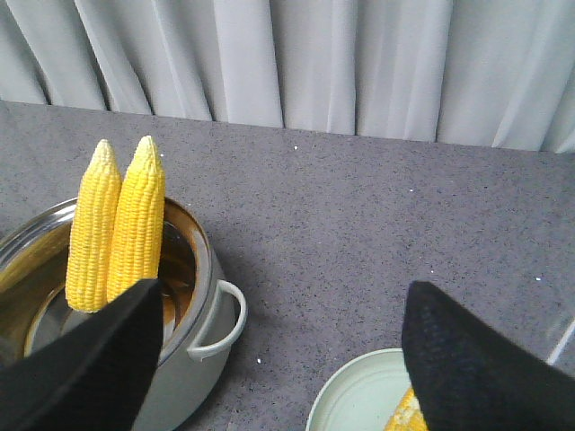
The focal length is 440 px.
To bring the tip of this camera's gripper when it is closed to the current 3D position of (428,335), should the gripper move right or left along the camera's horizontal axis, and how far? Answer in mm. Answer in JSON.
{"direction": "right", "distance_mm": 32}

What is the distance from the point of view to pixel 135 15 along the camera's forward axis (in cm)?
68.7

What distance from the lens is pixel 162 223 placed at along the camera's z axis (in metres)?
0.453

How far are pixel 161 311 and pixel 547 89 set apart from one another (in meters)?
0.628

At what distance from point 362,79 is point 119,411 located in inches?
24.76

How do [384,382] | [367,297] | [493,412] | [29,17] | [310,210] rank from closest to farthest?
1. [493,412]
2. [384,382]
3. [367,297]
4. [310,210]
5. [29,17]

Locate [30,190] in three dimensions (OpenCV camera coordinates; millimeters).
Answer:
(-401, -18, 692)

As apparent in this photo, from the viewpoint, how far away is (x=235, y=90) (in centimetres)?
71.6

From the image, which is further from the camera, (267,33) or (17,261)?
(267,33)

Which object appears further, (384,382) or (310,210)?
(310,210)

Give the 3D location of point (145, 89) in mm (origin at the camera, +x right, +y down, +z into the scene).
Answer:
(-249, -198, 778)

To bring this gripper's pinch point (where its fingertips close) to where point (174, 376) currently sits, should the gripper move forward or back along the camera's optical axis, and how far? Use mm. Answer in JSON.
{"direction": "forward", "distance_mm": 250}

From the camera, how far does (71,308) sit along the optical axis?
49.7 centimetres

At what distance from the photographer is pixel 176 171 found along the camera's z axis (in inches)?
27.35

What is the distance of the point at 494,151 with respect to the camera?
0.669 m

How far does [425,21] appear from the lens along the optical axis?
0.558 meters

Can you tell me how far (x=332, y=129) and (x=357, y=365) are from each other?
40.0cm

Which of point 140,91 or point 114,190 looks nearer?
point 114,190

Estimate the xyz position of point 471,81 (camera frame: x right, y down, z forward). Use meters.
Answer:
(0.256, -0.170, 0.626)

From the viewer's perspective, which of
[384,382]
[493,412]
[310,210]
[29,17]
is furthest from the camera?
[29,17]

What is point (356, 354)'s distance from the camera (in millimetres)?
474

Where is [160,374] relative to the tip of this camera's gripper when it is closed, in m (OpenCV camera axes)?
(-0.102, 0.108, 0.235)

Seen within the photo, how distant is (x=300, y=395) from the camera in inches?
17.71

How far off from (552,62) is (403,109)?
197 millimetres

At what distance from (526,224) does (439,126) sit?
195mm

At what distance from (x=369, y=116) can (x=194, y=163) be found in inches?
11.33

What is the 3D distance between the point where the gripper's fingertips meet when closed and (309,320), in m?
0.399
